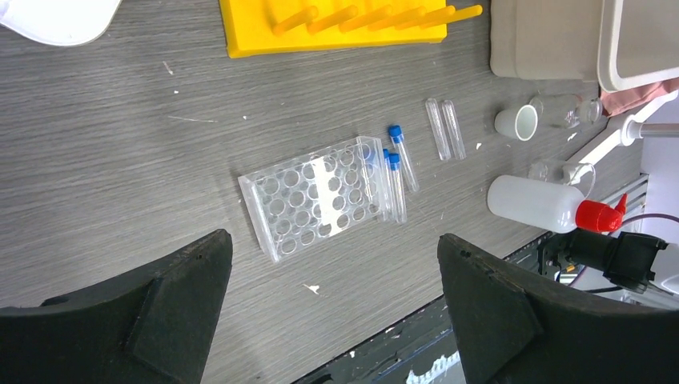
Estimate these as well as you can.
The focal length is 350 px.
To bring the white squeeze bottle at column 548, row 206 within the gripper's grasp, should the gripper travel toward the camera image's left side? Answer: no
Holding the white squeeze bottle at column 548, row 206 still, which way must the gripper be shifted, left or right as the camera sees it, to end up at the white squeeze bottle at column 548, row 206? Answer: right
